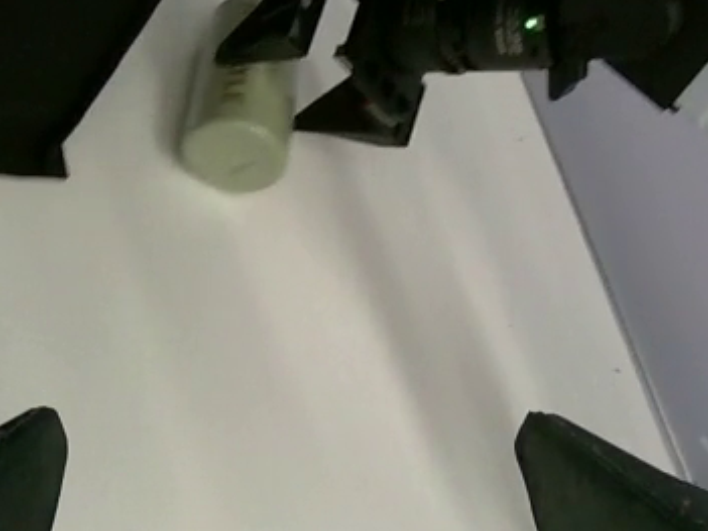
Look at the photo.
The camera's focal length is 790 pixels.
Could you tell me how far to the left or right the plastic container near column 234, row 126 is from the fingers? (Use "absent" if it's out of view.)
Left by 4.5 centimetres.

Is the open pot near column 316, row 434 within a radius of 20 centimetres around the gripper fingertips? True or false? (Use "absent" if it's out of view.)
absent

